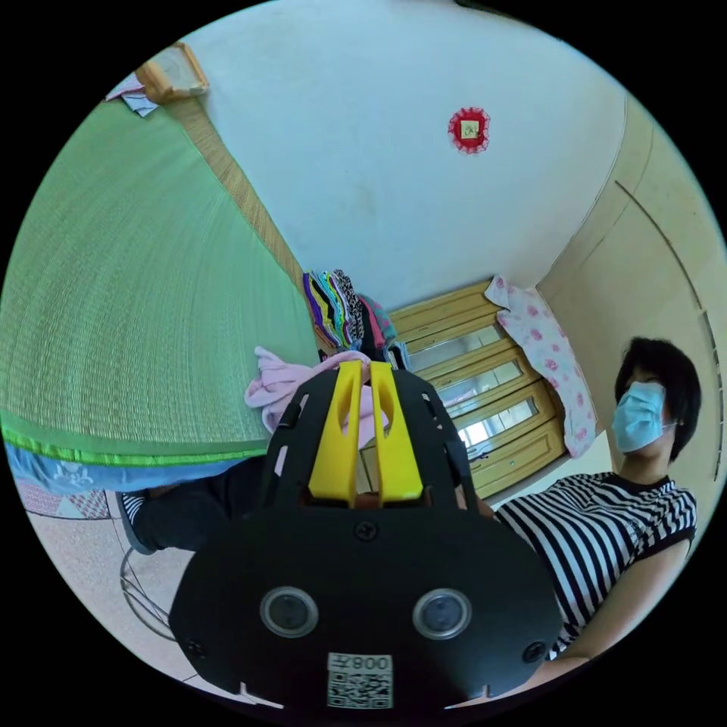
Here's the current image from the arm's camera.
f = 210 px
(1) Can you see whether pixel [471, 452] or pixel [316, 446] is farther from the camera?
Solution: pixel [471, 452]
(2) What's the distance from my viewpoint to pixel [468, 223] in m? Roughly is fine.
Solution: 1.3
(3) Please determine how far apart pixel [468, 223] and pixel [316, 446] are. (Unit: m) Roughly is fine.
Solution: 1.8
